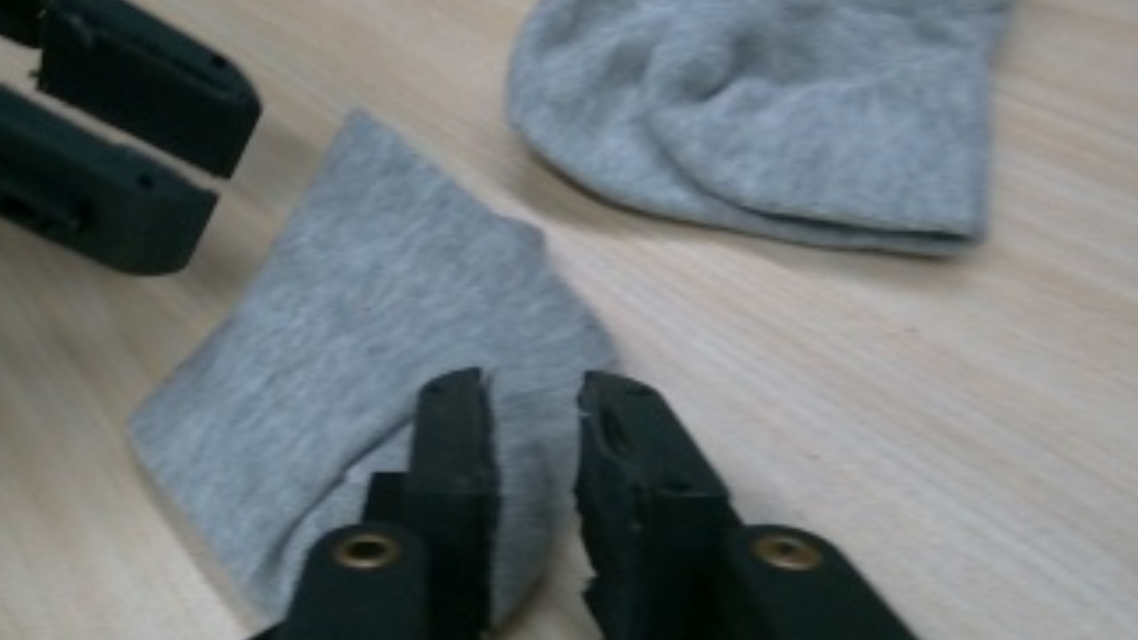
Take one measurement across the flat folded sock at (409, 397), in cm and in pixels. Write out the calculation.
Actual span ≈ 8.1 cm
Opposite edges: (256, 610), (533, 228)
Apparent span = √((533 − 256)² + (610 − 228)²) = 472 px
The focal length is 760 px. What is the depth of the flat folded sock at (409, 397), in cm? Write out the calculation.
Depth = focal length × actual span ÷ apparent span = 760 × 8.1 ÷ 472 = 13.0 cm
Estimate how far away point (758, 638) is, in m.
0.060
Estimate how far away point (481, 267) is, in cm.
13.3
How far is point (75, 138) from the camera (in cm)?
12.3
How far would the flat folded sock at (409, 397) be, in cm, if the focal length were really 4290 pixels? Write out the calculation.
Depth = focal length × actual span ÷ apparent span = 4290 × 8.1 ÷ 472 = 73.6 cm
